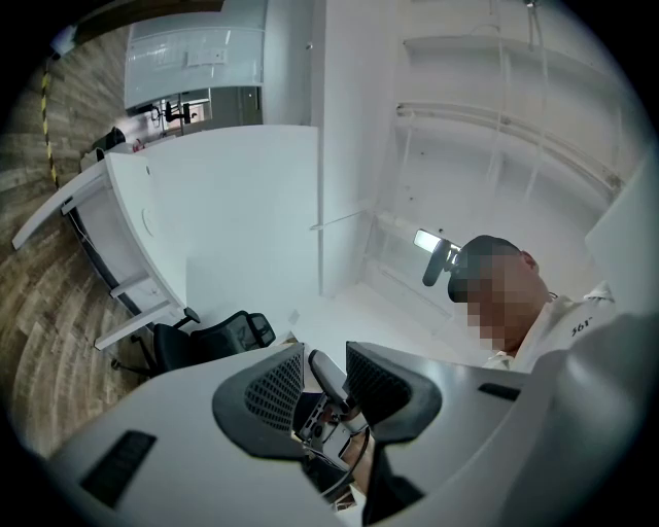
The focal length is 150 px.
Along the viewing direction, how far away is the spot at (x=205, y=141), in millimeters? 750 millimeters
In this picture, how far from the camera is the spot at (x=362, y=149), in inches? 63.3 inches
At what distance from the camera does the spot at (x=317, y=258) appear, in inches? 84.9 inches
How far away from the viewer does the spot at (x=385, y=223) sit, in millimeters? 2345 millimeters
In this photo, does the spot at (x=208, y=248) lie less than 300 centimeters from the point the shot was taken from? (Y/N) Y
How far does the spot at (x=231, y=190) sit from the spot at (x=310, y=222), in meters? 0.910 meters
